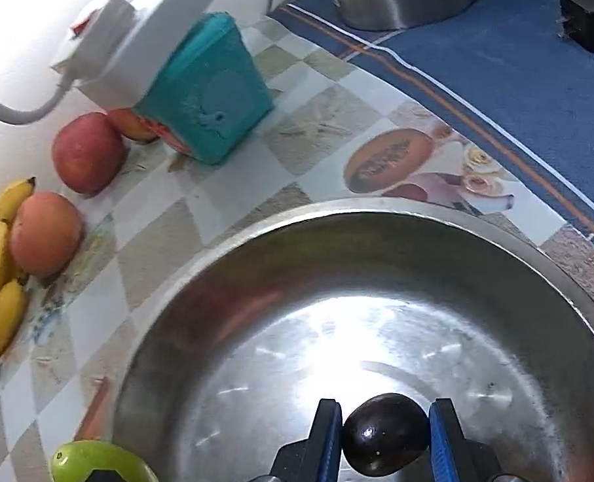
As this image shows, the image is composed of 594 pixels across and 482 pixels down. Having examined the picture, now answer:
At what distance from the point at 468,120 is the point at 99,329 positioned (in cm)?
27.0

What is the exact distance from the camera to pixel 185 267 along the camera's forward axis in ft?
0.785

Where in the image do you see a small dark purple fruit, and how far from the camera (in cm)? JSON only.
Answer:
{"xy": [384, 433], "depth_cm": 10.5}

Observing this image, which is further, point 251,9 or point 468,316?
point 251,9

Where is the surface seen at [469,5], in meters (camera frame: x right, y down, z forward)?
(0.130, -0.207, 0.276)

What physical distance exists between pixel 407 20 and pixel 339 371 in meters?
0.270

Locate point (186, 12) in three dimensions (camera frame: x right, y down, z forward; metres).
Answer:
(-0.073, -0.139, 0.209)

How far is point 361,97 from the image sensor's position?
25.2cm

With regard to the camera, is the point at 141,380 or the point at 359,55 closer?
the point at 141,380

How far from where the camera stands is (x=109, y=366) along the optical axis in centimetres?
23.2

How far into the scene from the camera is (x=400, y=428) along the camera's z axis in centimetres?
10.6

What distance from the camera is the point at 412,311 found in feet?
0.539

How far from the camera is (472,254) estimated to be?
0.459 ft

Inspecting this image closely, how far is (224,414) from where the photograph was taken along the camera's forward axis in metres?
0.181

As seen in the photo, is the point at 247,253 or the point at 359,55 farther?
the point at 359,55

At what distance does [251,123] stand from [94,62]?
0.127 meters

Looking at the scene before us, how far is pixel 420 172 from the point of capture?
0.658ft

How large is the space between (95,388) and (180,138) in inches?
6.77
